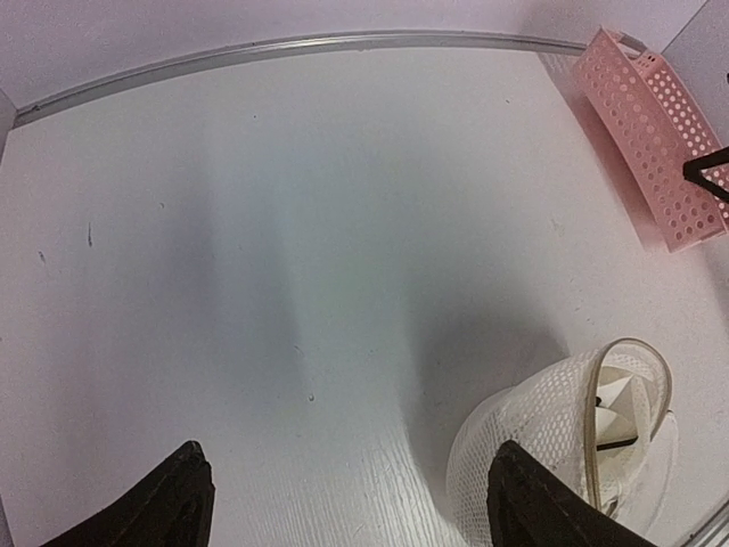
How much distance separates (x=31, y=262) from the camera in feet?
0.99

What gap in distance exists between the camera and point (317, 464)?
0.922 ft

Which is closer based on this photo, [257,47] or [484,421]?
[484,421]

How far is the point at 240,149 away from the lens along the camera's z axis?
0.36 m

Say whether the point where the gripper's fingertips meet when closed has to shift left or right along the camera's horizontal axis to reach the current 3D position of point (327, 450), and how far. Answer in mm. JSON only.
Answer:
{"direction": "left", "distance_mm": 21}

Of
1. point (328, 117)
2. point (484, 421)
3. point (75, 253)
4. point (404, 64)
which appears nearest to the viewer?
point (484, 421)

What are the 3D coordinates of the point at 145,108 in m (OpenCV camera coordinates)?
(-0.235, -0.178, 0.368)

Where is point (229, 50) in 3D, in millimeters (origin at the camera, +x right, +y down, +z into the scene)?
(-157, -272, 419)

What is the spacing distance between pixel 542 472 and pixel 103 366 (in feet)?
1.11

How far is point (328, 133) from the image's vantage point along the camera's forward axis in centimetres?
37.6

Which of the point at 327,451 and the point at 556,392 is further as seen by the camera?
the point at 327,451

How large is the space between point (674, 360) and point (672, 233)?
0.495 ft

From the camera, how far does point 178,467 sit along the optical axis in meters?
0.08

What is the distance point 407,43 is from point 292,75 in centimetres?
15.9

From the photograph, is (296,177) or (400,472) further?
(296,177)

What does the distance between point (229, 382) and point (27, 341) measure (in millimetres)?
216

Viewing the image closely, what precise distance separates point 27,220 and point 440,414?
458mm

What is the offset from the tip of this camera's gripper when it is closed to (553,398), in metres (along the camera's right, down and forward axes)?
(0.111, 0.020, 0.096)

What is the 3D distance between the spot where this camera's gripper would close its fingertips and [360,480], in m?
0.22

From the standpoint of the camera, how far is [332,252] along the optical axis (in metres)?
0.34

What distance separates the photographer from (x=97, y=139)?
351mm

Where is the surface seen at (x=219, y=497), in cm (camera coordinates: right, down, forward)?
(-11.0, 18.5, 26.3)

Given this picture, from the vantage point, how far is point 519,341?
1.083 feet

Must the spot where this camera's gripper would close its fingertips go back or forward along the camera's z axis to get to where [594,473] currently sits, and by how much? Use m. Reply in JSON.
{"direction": "forward", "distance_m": 0.051}

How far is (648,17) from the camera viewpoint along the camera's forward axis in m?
0.46

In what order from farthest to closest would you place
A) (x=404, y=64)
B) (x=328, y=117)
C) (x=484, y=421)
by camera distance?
(x=404, y=64) → (x=328, y=117) → (x=484, y=421)

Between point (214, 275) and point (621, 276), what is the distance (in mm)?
420
